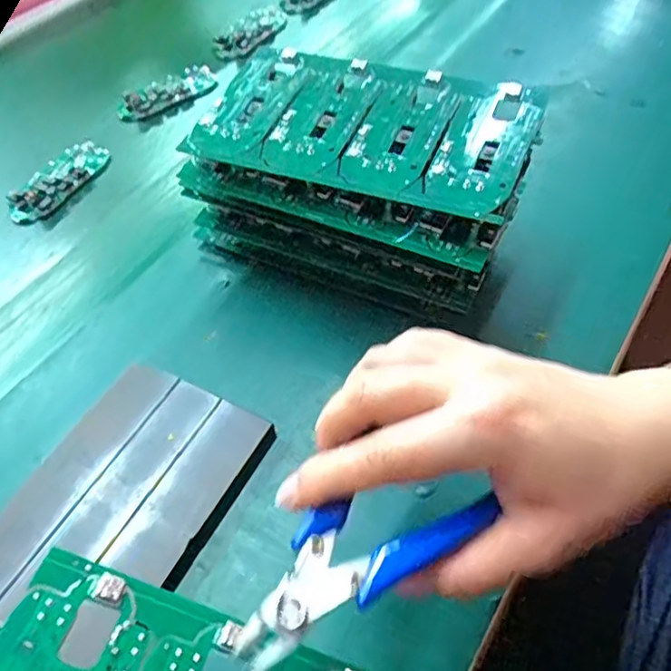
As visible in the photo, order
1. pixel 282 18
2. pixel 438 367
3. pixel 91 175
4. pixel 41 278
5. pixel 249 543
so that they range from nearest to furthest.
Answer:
pixel 438 367 → pixel 249 543 → pixel 41 278 → pixel 91 175 → pixel 282 18

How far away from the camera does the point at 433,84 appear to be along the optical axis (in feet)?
1.211

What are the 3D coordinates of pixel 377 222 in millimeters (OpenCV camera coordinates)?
(23, -62, 344)

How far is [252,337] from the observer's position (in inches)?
15.79

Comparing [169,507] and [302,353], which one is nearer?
[169,507]

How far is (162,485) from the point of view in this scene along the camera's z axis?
1.076 feet

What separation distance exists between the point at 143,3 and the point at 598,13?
517 mm

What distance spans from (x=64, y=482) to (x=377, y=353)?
0.191 metres

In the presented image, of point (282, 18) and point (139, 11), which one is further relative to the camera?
point (139, 11)

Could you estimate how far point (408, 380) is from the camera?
0.234 metres

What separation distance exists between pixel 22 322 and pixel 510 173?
324 mm

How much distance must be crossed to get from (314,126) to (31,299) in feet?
0.763

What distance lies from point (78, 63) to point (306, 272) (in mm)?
484

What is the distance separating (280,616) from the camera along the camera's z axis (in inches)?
8.22

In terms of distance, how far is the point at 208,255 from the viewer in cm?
43.5

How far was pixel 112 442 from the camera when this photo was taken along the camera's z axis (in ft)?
1.136

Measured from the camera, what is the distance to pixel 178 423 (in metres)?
0.351

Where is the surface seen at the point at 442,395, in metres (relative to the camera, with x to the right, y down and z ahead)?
(0.039, 0.022, 0.227)

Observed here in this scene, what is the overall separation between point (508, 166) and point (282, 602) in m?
0.239

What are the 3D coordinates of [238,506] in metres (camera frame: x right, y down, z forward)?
(-0.051, 0.090, 0.332)

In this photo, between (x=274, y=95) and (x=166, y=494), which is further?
(x=274, y=95)

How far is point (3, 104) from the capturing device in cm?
66.3

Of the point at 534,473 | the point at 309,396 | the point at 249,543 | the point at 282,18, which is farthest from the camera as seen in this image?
the point at 282,18
